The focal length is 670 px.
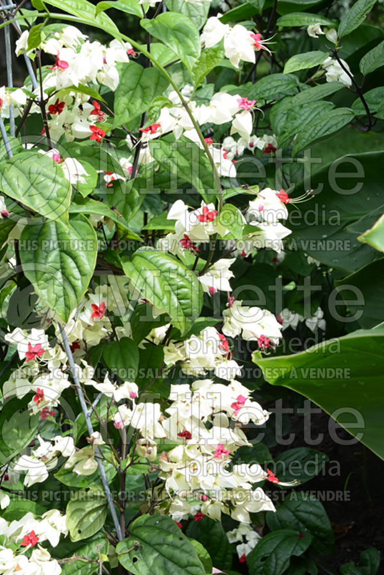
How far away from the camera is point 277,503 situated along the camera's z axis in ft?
5.69

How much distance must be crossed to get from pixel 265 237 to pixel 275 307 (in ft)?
2.42

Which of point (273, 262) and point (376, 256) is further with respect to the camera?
point (273, 262)

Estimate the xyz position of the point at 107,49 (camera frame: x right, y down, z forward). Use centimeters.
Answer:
(-12, -32, 92)

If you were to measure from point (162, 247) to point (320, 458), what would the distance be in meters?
0.79

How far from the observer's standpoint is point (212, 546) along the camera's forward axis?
4.35ft

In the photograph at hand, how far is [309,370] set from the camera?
86cm

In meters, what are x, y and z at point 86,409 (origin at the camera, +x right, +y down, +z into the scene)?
(-0.15, 0.17, 0.91)

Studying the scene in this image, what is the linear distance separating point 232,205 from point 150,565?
1.65 ft

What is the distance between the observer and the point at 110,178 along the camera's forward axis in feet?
3.41

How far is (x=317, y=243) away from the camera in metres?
1.46

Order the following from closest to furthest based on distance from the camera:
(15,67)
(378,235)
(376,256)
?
(378,235)
(376,256)
(15,67)

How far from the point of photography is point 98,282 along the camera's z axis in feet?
3.38

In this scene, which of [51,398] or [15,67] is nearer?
[51,398]

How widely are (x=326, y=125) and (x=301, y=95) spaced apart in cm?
10

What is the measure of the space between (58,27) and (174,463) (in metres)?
0.65

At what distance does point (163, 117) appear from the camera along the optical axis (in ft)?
3.13

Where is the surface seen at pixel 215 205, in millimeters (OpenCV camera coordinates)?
(35, -124, 1021)

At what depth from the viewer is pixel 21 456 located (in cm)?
100

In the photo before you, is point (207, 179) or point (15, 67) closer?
point (207, 179)

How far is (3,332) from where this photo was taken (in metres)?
1.08

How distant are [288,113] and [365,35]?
2.38ft

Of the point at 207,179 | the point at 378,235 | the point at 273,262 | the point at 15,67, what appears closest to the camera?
the point at 378,235
